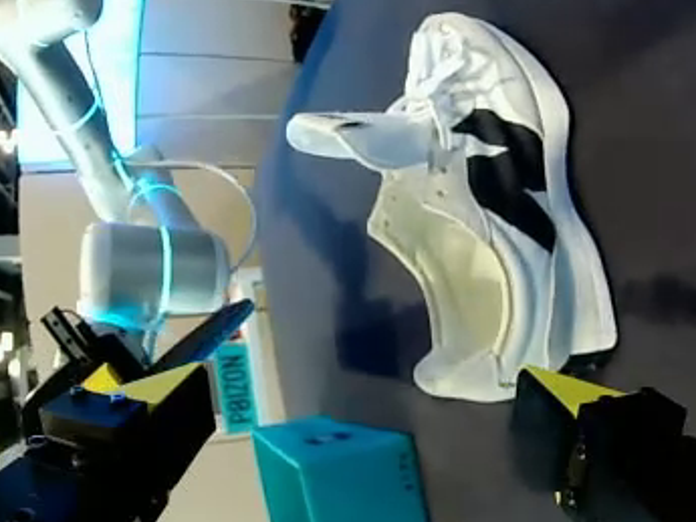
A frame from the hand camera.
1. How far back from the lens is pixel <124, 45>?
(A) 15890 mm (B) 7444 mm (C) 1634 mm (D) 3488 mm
(C) 1634 mm
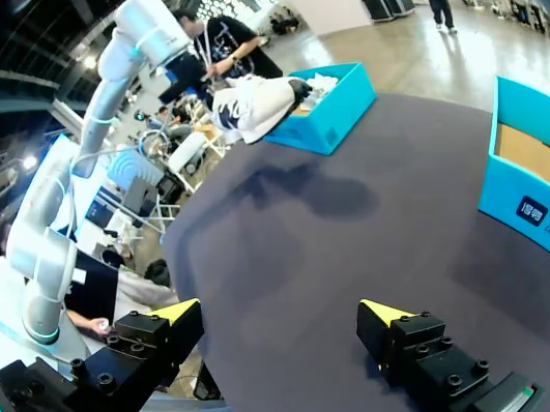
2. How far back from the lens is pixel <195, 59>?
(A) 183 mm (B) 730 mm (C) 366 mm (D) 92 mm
(C) 366 mm
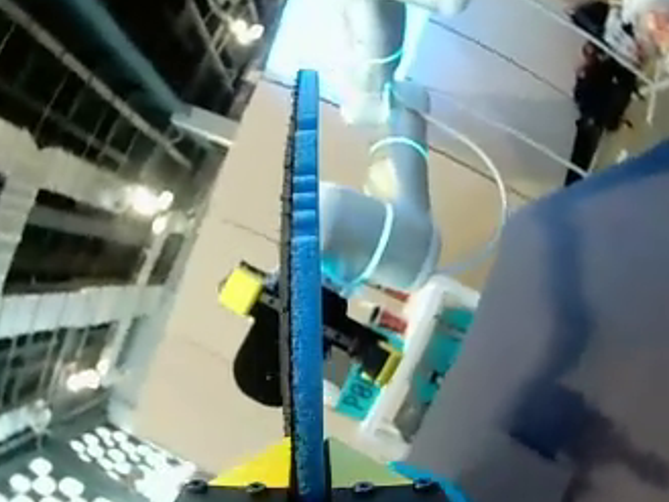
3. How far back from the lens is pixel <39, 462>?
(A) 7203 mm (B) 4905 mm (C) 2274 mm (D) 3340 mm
(B) 4905 mm
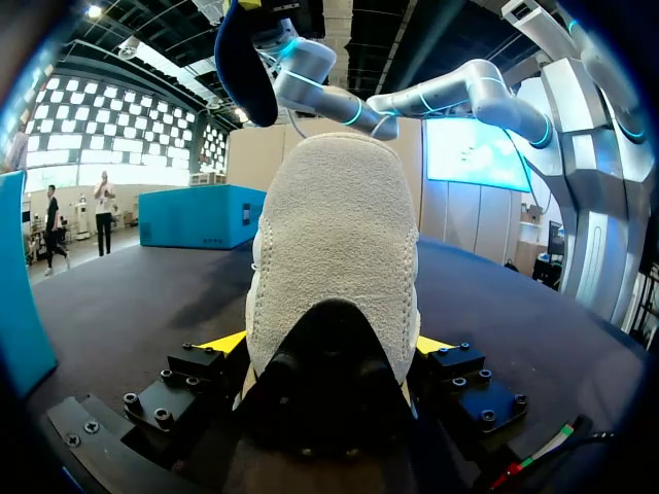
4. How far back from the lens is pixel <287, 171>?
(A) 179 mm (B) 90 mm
(B) 90 mm
